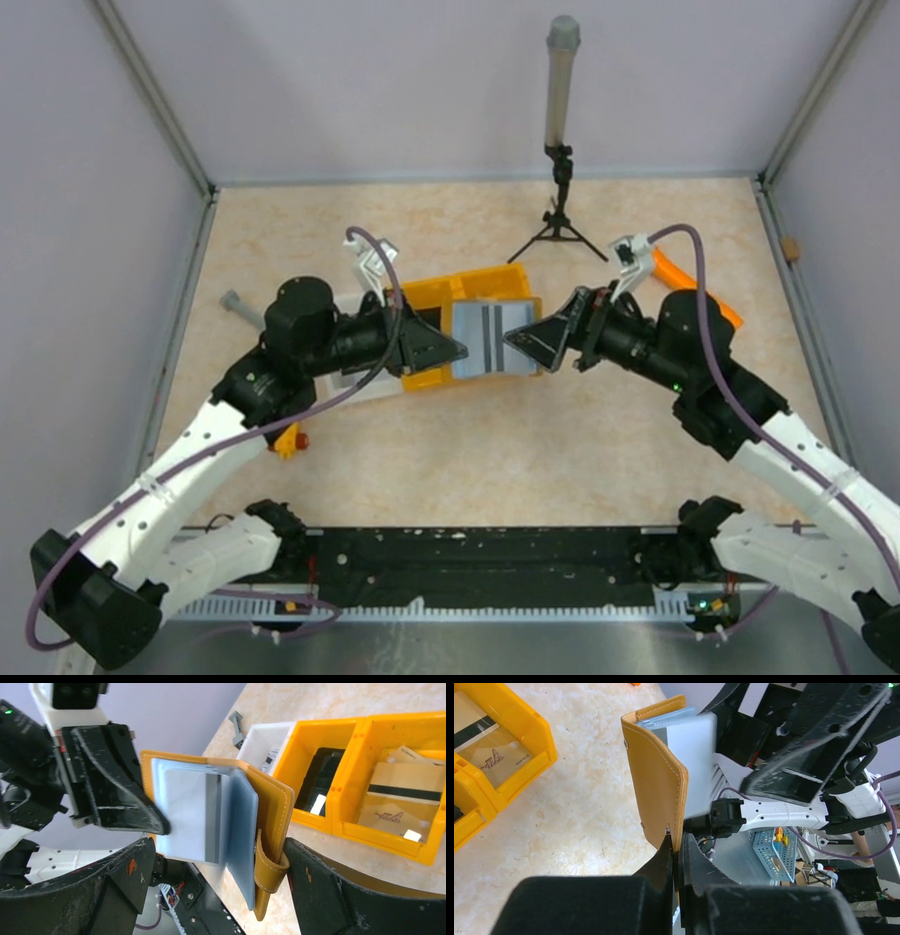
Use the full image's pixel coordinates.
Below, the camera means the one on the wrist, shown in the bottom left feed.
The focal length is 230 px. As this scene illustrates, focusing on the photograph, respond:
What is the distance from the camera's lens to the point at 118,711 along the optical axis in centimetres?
64.6

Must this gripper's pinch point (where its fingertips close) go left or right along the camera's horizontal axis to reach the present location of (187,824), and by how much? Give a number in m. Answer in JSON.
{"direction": "left", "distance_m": 0.028}

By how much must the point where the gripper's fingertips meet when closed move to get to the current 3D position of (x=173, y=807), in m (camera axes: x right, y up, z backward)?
(-0.039, 0.023, -0.049)

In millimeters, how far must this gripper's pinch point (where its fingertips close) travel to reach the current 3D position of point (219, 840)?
53

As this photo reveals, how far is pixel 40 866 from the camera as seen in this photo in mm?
417

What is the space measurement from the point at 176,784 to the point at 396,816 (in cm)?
31.2

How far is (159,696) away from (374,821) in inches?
25.78

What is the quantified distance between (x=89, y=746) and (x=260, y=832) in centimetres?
17.2

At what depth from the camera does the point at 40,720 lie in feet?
1.854

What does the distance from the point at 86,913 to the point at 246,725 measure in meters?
0.662

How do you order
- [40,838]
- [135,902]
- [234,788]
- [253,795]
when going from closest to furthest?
[135,902] → [253,795] → [234,788] → [40,838]

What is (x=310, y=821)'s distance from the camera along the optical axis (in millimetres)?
376

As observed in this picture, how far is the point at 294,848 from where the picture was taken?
4.92 inches

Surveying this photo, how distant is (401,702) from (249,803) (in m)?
0.420

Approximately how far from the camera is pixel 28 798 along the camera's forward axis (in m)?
0.274

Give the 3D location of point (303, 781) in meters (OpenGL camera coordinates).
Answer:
(0.158, 0.058, -0.449)

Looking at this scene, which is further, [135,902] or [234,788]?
[234,788]

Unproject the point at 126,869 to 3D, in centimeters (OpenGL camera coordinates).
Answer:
(-4.5, -2.8, -10.6)

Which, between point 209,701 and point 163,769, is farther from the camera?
point 209,701

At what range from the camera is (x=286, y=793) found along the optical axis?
0.126 meters

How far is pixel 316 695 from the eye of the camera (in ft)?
1.715

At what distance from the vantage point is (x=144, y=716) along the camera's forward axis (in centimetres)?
68.7

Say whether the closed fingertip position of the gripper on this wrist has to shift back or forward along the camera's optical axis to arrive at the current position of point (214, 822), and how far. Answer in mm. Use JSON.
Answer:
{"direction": "forward", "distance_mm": 47}

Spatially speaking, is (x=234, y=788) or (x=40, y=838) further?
(x=40, y=838)

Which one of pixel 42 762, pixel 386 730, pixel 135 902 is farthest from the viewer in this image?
pixel 386 730

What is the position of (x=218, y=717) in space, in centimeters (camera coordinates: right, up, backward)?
(-1.5, 33.4, -81.3)

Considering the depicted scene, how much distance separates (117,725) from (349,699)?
0.454m
